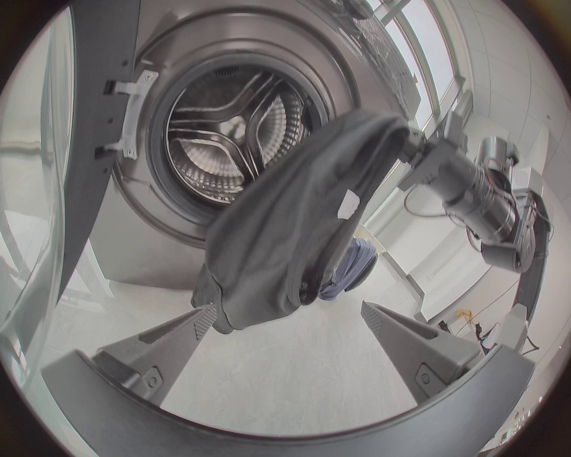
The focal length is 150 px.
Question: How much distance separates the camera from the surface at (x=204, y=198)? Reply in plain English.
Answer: Its depth is about 32.1cm.

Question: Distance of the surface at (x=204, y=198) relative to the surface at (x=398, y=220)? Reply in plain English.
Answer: 227.4cm

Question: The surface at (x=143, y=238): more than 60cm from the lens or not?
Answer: no

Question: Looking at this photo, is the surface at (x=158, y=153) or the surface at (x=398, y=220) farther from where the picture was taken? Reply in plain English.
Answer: That would be the surface at (x=398, y=220).

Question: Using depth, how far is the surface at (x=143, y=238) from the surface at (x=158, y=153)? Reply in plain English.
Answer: My estimate is 18.2cm.

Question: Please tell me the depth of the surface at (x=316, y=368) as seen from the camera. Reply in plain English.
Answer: Somewhere near 44.3cm.

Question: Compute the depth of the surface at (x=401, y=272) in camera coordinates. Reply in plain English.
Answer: I'd say 178.9cm.

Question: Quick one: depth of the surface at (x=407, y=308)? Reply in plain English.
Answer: 126.8cm.

